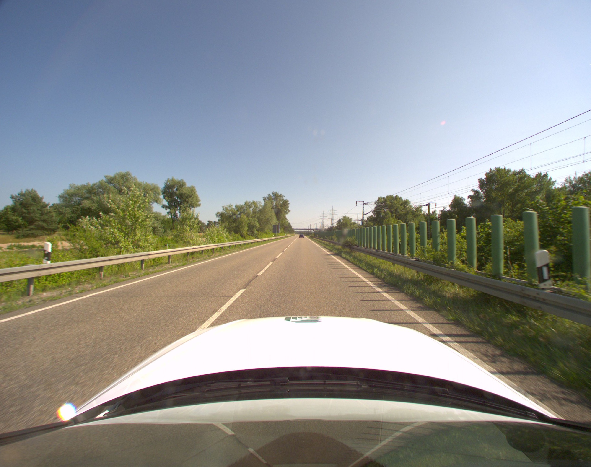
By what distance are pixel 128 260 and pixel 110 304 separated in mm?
4522

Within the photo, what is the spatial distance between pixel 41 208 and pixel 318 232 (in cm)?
7541

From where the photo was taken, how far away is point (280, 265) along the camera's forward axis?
35.3 feet

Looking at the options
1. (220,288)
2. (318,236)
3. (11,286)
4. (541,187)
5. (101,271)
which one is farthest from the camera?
(541,187)

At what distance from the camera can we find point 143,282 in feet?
23.3

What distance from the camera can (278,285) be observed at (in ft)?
21.5

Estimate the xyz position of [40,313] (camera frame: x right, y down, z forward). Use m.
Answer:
(-5.05, 1.57, 4.31)

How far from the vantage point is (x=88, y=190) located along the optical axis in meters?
42.7

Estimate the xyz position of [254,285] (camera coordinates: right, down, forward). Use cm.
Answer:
(-130, 154, 641)

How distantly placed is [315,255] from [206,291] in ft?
33.4

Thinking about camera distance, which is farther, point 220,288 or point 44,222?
point 44,222

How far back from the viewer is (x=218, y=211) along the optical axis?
62.4 meters

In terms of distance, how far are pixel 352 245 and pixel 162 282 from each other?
1203cm

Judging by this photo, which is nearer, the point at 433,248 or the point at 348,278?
the point at 433,248

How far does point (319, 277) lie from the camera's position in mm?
7608

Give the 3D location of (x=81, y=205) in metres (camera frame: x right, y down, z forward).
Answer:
(-43.24, -5.28, 43.76)

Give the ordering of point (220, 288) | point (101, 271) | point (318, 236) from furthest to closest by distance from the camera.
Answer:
point (318, 236)
point (101, 271)
point (220, 288)

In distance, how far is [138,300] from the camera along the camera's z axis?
5.07 m

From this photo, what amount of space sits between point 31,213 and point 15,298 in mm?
81268

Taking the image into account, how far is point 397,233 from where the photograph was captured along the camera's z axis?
9.16m

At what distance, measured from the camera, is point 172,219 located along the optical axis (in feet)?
237

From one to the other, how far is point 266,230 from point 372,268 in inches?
2223
